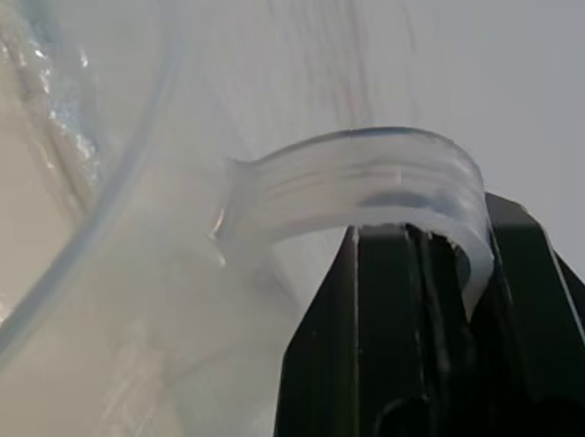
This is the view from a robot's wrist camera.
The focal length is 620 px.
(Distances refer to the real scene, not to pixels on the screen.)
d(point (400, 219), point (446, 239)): 6 millimetres
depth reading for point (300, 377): 63 millimetres
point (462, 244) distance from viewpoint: 70 millimetres
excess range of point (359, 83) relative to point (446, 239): 515 millimetres
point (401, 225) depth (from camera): 74 millimetres
